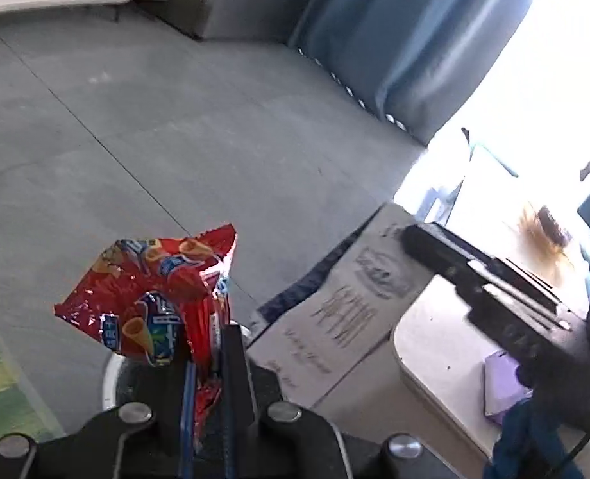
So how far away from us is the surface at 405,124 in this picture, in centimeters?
233.9
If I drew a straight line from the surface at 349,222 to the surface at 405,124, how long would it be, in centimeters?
128.3
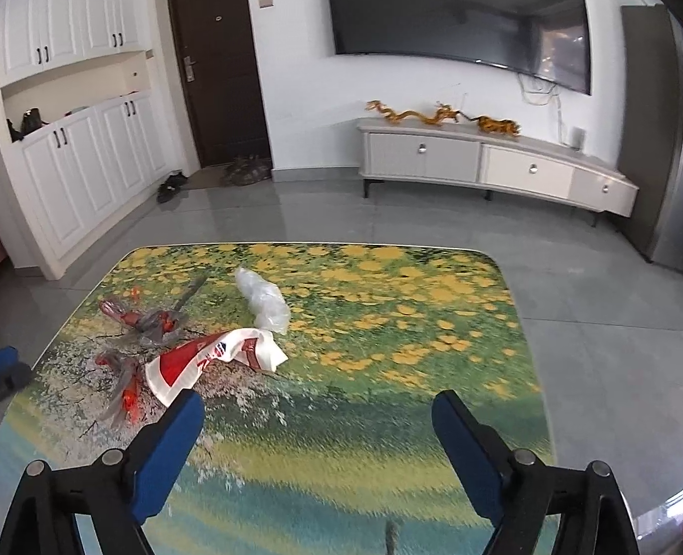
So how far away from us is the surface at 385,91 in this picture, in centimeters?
151.6
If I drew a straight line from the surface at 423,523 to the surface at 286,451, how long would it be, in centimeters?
11.1
